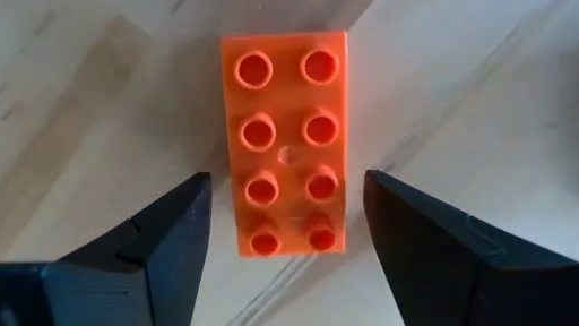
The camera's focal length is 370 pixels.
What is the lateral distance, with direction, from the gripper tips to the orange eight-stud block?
I'd say 0.4 centimetres left.
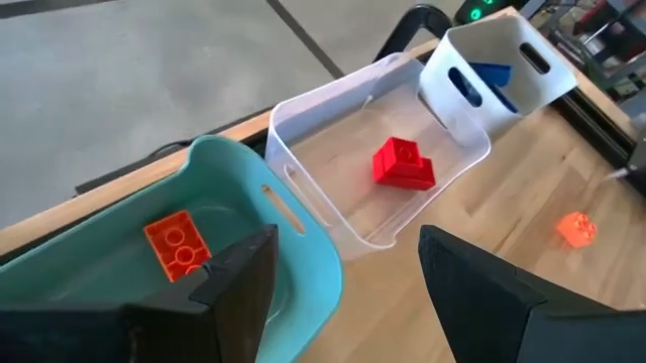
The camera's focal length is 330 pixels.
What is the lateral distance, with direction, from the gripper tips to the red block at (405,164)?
I'd say 6.6 centimetres right.
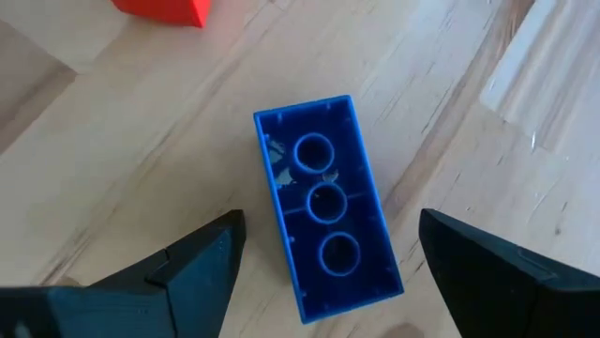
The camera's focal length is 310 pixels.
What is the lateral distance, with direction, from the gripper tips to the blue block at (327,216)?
I'd say 0.4 centimetres left.
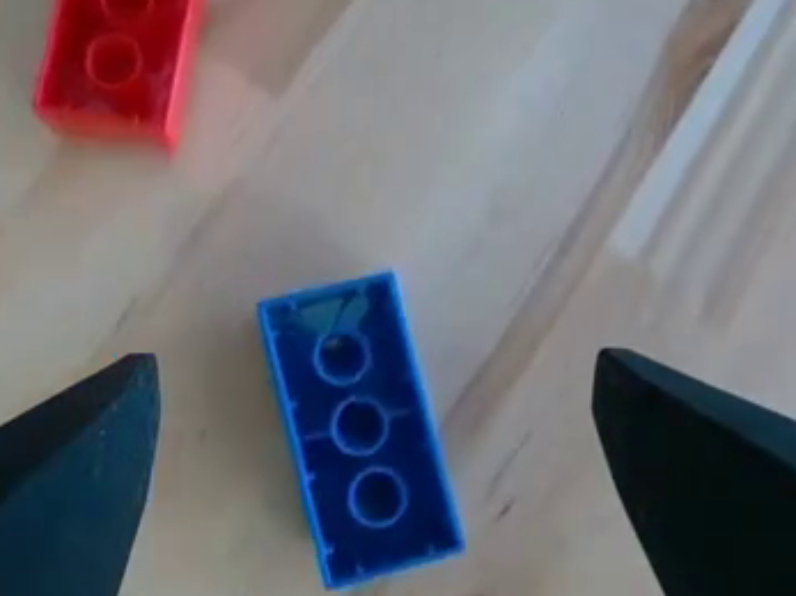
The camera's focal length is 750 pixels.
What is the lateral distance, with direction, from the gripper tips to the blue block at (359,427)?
I'd say 0.1 centimetres left.
